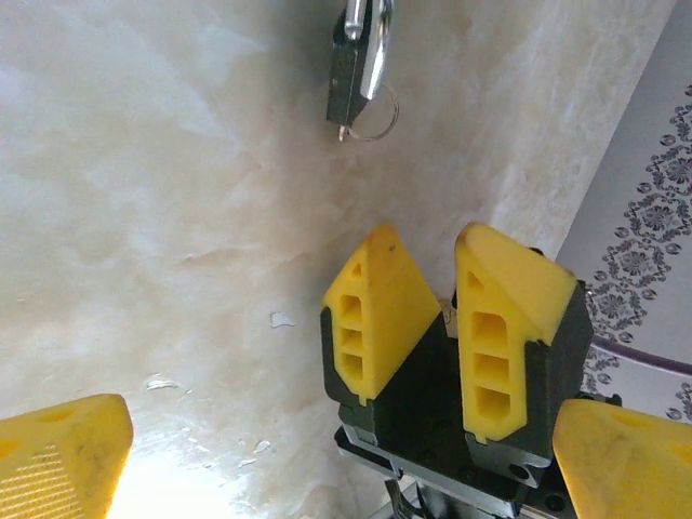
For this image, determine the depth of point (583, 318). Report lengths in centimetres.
It's 13.9 cm away.
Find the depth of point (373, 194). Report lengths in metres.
Its depth is about 0.191 m.
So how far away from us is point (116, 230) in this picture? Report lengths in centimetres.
Roughly 11.3 cm.
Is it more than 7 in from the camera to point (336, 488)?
Yes
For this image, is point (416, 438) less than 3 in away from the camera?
No
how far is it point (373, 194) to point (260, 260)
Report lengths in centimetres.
Roughly 6.4 cm in a straight line.
